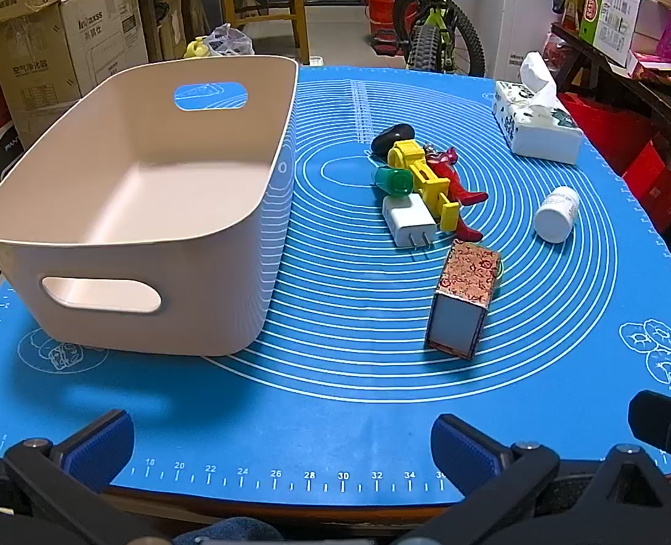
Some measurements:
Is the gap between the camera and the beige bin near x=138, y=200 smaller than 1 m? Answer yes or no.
yes
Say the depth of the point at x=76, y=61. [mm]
831
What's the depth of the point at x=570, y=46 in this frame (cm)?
116.9
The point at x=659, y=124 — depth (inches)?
37.4
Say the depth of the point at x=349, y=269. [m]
0.370
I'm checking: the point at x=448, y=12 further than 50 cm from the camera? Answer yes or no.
yes
